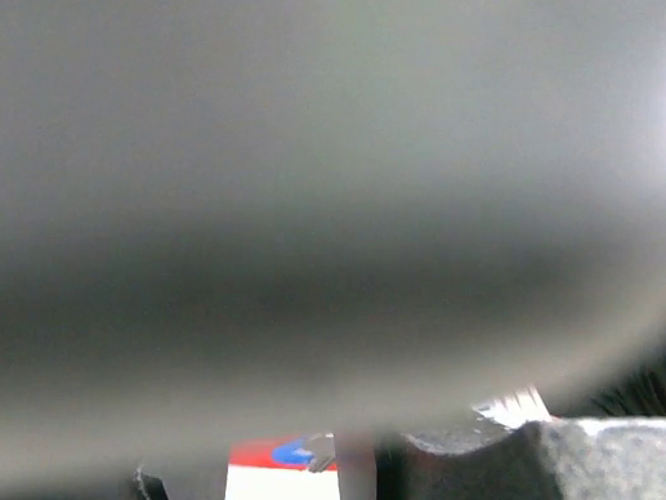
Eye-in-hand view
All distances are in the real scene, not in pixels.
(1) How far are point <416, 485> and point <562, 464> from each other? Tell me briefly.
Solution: It comes to 1.8 cm.
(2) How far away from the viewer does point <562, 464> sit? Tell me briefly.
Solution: I'd estimate 3.3 cm.
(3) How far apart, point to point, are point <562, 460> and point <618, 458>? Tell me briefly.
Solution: The distance is about 0.3 cm.
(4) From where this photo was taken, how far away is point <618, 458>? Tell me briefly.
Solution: 3.3 cm, roughly.
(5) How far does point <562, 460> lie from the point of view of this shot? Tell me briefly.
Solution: Somewhere near 3.3 cm.
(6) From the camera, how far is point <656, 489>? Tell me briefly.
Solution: That's 3.3 cm.
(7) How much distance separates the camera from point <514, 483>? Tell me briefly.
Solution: Close to 3.5 cm.
